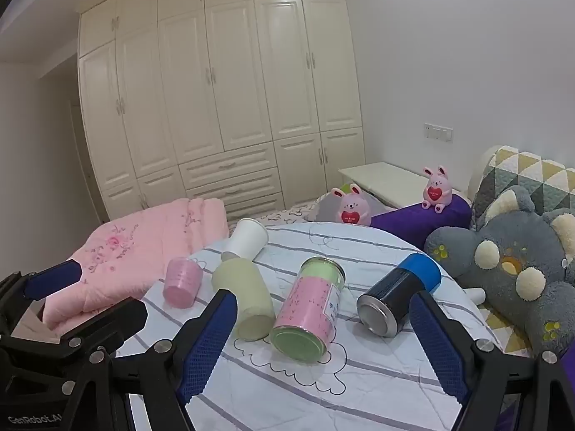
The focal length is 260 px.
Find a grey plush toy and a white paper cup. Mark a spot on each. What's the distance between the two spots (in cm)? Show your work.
Grey plush toy: pixel (522, 256), depth ≈ 56.9 cm
White paper cup: pixel (248, 236), depth ≈ 46.5 cm
Difference in the image plane ≈ 71.0 cm
Depth difference = 56.9 - 46.5 = 10.4 cm
Straight-line distance = sqrt(difference in the image plane^2 + depth difference^2) = sqrt(71.0^2 + 10.4^2) = 71.8 cm
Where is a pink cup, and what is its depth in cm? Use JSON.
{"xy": [181, 282], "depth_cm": 36.6}
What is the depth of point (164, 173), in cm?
176.6
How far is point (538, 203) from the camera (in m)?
0.613
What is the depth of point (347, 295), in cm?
37.5
